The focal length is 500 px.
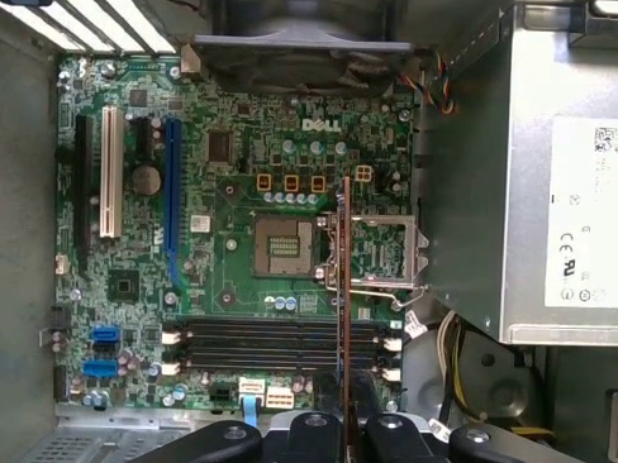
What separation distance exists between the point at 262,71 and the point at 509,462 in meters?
0.207

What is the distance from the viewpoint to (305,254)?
0.346 m

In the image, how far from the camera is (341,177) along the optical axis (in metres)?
0.346

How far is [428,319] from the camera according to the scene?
0.361m

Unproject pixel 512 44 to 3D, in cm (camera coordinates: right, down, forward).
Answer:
(8.3, -7.6, 20.3)

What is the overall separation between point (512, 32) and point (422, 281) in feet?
0.548

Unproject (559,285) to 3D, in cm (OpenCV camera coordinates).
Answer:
(10.4, 2.2, 20.8)

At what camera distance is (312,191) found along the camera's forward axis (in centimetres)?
34.6

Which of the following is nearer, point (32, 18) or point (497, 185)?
point (497, 185)

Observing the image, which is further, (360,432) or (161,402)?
(161,402)

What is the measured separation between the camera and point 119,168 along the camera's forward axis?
1.108 ft

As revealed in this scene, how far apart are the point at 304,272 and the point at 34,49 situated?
0.227 m

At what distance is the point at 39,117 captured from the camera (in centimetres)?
32.6

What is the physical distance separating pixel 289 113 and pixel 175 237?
0.376ft

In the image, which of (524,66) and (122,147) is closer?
(524,66)

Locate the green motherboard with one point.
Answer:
[231, 238]

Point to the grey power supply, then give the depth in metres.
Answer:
[484,199], 0.230 metres

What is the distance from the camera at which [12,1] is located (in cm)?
21.7

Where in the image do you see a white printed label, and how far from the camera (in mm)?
(597, 214), 206 mm

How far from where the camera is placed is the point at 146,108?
342mm
